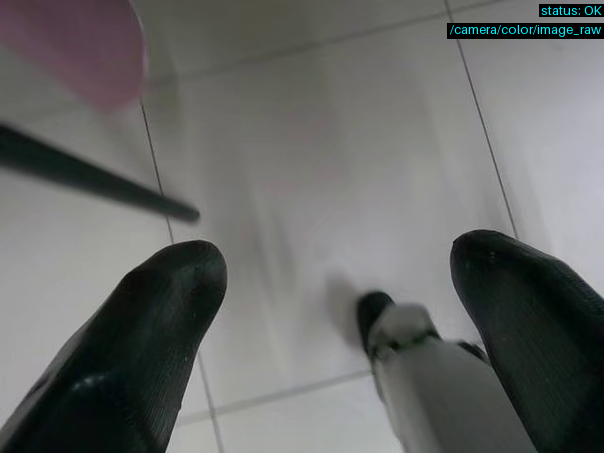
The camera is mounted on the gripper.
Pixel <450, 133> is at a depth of 25.6 inches.
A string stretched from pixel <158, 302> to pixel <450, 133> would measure 26.2 inches.
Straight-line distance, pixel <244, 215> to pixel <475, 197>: 15.2 inches.
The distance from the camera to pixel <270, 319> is 24.5 inches.
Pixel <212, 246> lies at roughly 3.9 inches from the camera.
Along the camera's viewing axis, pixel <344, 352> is 24.1 inches out.
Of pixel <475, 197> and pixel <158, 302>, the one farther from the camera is pixel <475, 197>.
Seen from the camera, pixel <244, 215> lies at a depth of 25.4 inches.
